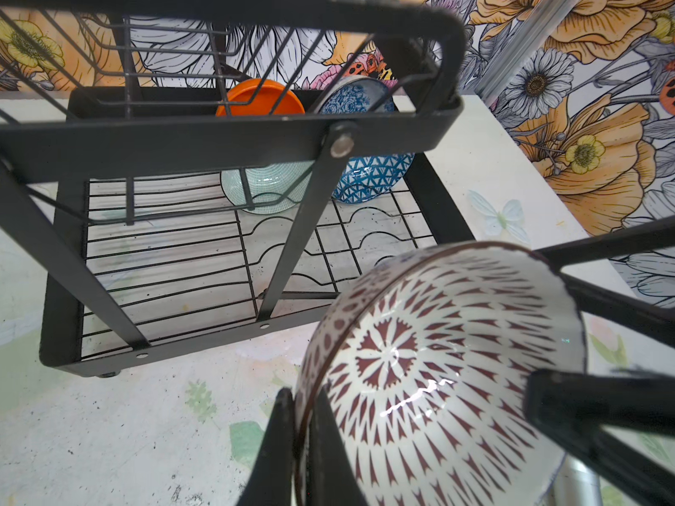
further back: the surface at column 39, row 169 or the surface at column 437, row 383:
The surface at column 437, row 383
further back: the surface at column 363, row 126 or the surface at column 376, row 464:
The surface at column 376, row 464
further back: the surface at column 441, row 91 or the surface at column 376, row 211:
The surface at column 376, row 211
3D distance between the surface at column 376, row 464 and the surface at column 437, row 383:
0.05 metres
the surface at column 363, row 126 ↔ the surface at column 376, row 211 distance:
0.31 metres
the surface at column 468, row 188 distance to camera:
0.51 metres
